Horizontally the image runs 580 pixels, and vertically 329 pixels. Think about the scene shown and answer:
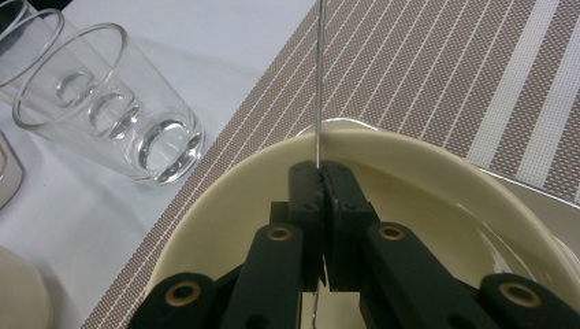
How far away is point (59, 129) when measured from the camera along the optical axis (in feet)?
0.473

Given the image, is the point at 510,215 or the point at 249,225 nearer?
the point at 510,215

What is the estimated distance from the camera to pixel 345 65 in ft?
0.686

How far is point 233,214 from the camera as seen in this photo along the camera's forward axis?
118mm

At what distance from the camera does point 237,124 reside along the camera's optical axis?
0.710ft

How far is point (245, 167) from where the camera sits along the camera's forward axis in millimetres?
112

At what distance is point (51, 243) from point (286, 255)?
244 millimetres

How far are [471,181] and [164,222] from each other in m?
0.179

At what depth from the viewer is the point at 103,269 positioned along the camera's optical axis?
0.646 feet

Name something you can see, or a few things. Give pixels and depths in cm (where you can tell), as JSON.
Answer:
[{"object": "utensil", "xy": [318, 82]}, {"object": "bowl", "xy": [417, 180], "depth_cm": 10.2}]

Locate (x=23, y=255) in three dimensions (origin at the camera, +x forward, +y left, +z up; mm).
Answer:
(227, 204, -69)

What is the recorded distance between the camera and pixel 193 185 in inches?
8.00

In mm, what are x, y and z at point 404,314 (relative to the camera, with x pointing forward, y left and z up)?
(53, -21, -26)

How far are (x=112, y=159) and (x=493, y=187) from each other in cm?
18.9

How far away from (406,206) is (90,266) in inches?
8.16

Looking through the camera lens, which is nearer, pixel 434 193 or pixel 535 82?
pixel 434 193

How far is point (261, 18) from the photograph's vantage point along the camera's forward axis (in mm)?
266

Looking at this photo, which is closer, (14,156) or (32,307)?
(32,307)
